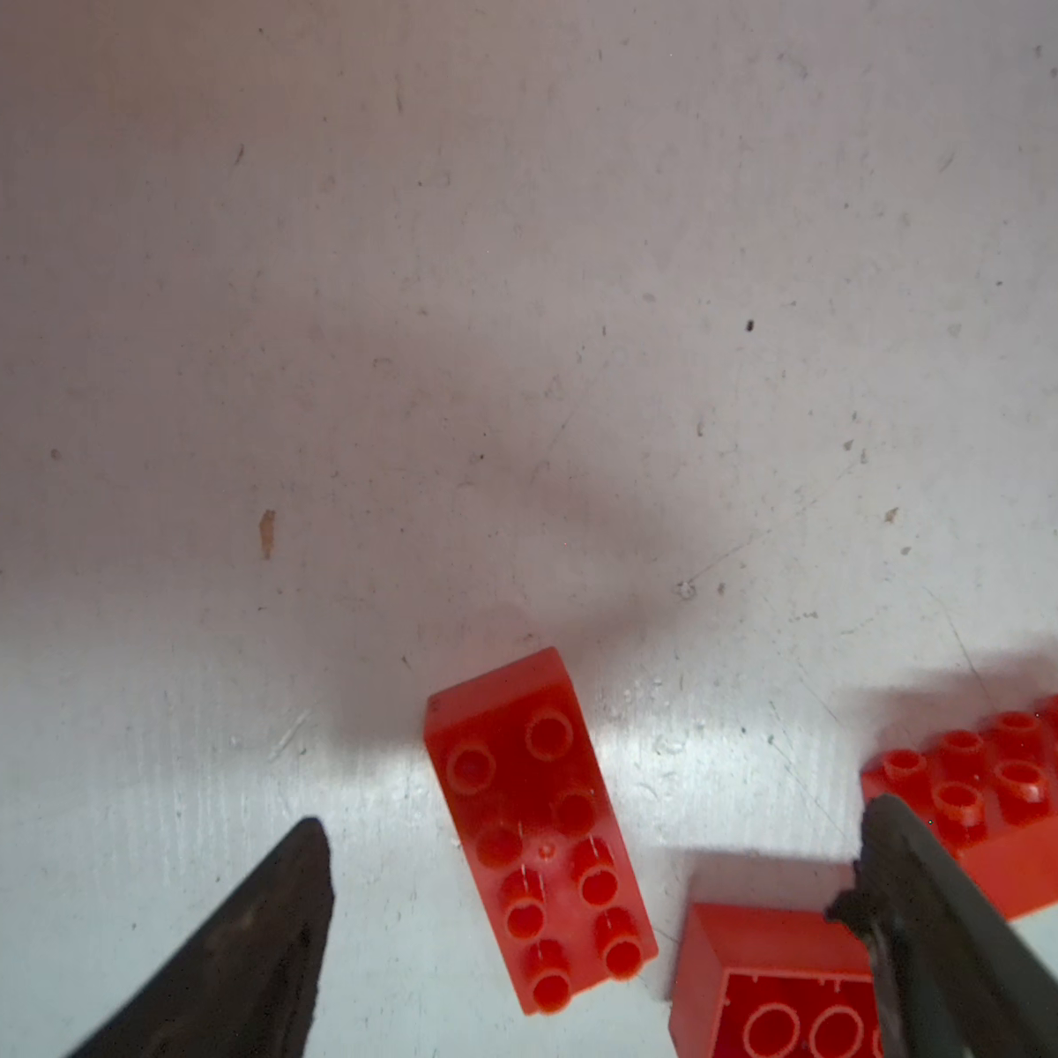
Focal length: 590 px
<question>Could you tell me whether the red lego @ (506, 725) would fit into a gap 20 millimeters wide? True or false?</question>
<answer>False.</answer>
